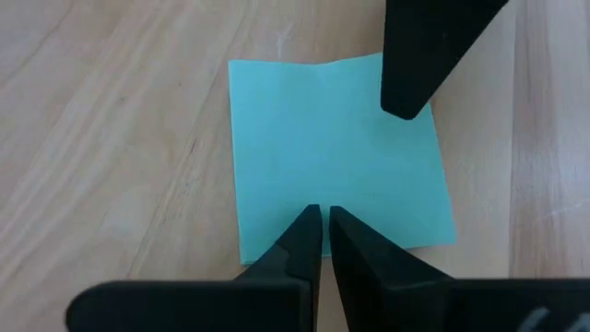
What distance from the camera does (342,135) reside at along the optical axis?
4.19 inches

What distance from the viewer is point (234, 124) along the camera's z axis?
10.1 cm

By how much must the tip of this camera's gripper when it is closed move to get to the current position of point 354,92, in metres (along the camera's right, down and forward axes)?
(0.011, -0.047, 0.001)

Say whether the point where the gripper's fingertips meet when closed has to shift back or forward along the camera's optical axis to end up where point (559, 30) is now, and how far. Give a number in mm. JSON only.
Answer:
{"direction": "forward", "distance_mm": 23}

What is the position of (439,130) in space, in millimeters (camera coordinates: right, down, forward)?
(52, -14, 110)

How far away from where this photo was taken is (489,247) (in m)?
0.10

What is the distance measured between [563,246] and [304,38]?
0.12 metres

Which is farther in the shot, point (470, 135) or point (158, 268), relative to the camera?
point (470, 135)

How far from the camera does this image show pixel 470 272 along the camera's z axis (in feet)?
0.33

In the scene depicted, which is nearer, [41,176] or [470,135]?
[41,176]

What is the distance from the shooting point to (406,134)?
0.356ft

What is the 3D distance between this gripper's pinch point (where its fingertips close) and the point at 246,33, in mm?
76

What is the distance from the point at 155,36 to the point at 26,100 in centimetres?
4.5

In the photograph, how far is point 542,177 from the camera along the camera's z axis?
0.373 ft

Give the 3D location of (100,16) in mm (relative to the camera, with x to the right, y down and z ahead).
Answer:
(-71, -55, 106)

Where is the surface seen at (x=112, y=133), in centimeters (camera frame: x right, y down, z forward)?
(-6.0, -1.2, 9.7)

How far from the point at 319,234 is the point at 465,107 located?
80 millimetres

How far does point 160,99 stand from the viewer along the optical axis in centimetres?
10.3

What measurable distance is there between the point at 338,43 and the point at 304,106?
0.03 m

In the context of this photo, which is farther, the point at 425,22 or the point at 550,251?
the point at 550,251

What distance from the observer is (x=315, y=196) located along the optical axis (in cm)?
10.1

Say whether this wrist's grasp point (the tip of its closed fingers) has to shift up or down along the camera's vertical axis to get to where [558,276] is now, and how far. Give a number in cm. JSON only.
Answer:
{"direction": "down", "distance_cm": 1.9}

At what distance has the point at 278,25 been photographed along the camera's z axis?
113 mm

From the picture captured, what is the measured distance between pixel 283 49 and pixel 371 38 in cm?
3.5
